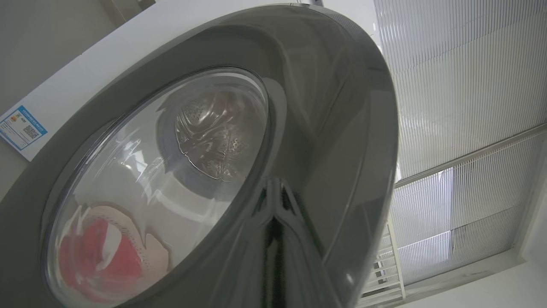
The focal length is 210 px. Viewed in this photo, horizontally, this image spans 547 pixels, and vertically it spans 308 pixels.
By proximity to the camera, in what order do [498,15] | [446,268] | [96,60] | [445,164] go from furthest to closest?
[446,268] > [445,164] > [498,15] > [96,60]

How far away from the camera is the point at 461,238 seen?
2107 mm

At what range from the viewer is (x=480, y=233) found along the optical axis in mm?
2079

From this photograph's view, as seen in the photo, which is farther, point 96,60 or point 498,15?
point 498,15

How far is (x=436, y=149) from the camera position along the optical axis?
1631 mm

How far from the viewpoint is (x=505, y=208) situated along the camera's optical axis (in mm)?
1919

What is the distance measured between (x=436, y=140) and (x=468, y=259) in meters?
1.73

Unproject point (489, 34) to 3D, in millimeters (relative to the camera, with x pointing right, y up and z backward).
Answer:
(1382, 832, -1234)

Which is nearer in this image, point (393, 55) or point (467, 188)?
point (393, 55)

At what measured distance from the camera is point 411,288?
2413 millimetres

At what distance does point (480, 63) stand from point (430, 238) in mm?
1645

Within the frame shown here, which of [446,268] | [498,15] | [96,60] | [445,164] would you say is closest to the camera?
[96,60]

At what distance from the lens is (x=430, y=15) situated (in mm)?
1198

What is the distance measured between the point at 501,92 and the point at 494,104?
0.09 meters

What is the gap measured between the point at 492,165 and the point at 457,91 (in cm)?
82.9

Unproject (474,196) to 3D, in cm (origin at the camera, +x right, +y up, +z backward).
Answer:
(184.7, -29.0, -184.3)

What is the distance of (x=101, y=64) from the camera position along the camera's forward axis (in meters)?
0.37

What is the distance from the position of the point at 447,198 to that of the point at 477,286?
1194mm

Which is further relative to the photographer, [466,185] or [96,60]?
[466,185]

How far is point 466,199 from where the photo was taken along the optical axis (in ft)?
6.10

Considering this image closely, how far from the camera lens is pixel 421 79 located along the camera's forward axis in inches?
54.09

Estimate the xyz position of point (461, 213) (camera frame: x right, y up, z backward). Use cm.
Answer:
(181.1, -47.3, -194.4)

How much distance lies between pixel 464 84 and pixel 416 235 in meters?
1.45
